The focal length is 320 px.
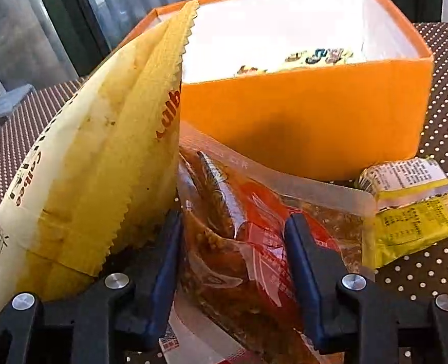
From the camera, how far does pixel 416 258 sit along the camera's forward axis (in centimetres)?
20.2

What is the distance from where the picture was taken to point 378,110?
20.7 cm

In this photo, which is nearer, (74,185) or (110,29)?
(74,185)

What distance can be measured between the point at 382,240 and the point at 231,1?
0.349 meters

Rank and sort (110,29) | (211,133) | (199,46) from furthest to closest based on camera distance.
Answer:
(110,29) → (199,46) → (211,133)

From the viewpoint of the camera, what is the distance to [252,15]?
0.383m

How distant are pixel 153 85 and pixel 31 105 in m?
0.664

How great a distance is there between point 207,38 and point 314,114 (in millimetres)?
270

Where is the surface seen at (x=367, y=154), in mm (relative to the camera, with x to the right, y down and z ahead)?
(118, -21, 241)

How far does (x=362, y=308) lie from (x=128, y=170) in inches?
3.01

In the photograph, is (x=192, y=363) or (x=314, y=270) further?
(x=192, y=363)

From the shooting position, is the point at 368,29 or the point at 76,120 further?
the point at 368,29

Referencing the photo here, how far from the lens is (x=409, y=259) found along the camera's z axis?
20.4cm

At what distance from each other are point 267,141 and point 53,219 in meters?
0.185

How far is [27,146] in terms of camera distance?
471 millimetres

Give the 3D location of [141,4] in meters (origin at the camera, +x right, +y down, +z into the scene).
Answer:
(-0.207, -0.426, 0.663)

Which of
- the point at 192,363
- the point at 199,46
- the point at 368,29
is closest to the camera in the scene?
the point at 192,363

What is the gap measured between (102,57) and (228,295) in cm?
81.4

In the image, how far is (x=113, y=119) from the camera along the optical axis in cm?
9.2

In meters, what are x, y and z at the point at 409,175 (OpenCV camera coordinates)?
(0.146, -0.001, 0.219)

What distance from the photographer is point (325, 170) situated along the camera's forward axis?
26.1 centimetres

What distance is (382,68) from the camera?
7.10 inches

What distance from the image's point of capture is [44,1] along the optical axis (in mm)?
587
